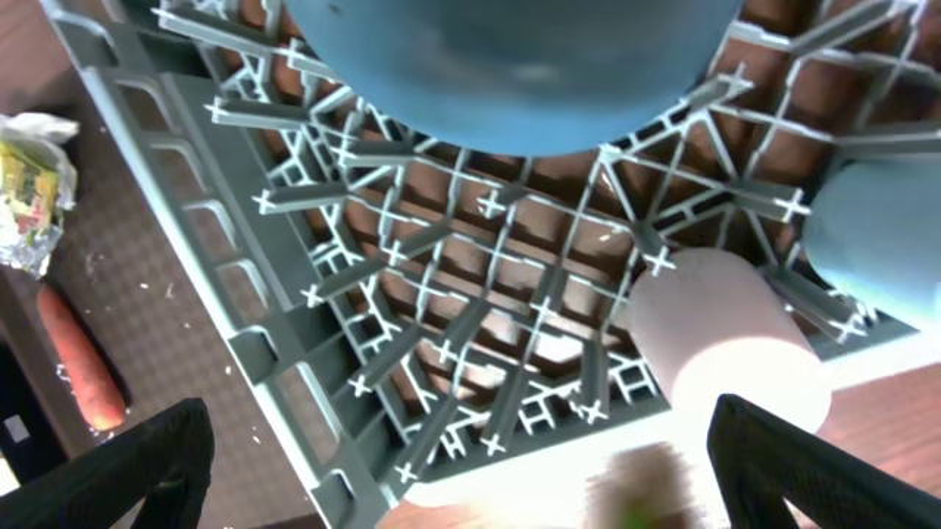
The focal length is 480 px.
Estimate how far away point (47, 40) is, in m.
0.37
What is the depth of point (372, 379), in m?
0.25
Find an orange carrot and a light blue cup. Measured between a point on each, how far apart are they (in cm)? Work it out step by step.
Orange carrot: pixel (99, 397), depth: about 40.2 cm
Light blue cup: pixel (524, 78), depth: about 15.6 cm
Gap in the image plane: about 37.5 cm
Depth gap = 40.2 - 15.6 = 24.6 cm
Distance = sqrt(gap in the image plane^2 + depth gap^2) = sqrt(37.5^2 + 24.6^2) = 44.8 cm
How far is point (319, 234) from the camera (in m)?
0.34
